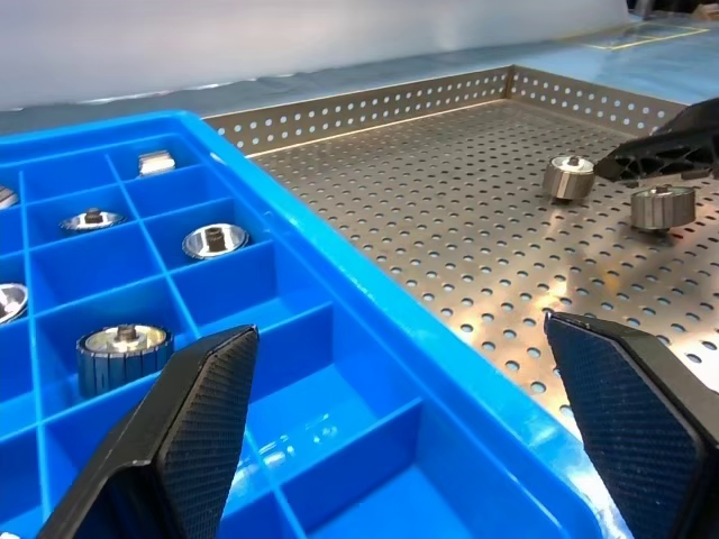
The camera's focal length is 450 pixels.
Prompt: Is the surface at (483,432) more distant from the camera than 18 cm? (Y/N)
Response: N.

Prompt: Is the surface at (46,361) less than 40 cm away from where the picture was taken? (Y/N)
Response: Y.

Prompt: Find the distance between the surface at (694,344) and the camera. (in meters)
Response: 0.221 m.

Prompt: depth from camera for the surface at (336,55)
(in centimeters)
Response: 65.8 cm.

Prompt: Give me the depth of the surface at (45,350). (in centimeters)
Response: 16.4 cm.

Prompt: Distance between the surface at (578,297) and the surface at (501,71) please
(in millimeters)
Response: 387 mm.

